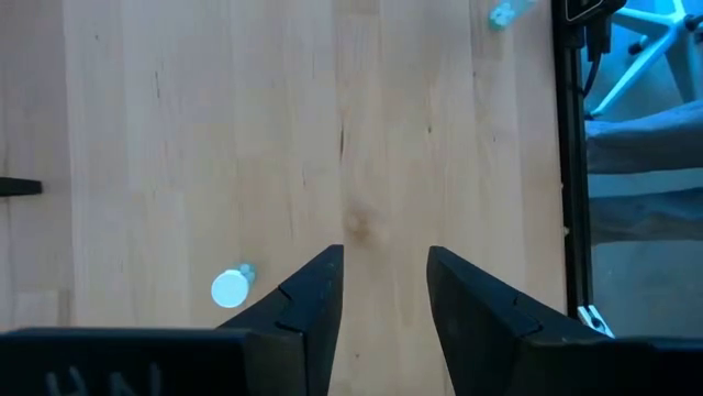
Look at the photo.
Are the camera and the spot at [651, 254] more than 600 millimeters apart? Return a boolean. -> true
Estimate the distance between the camera and the spot at [276, 254]. Measure in mm. Reply in plain English. -> 331 millimeters, roughly.
Distance of the spot at [289, 77] from the lens? Measure in mm. Reply in plain English. -> Looks like 333 millimeters.
Could you estimate how far the spot at [499, 42] is from the camera? Measure in mm. Reply in plain English. -> Around 366 millimeters.
what is distance between the spot at [499, 42] and the spot at [304, 120]
Measure in mm. Reply in plain English. -> It's about 218 millimeters.
What's the z-distance of the spot at [304, 120] from the camera? Measure in mm. Reply in plain English. -> I'd say 335 millimeters.
What is the depth value of the spot at [302, 199]? Measure in mm. Reply in plain English. -> The camera is 334 millimeters from the spot at [302, 199].
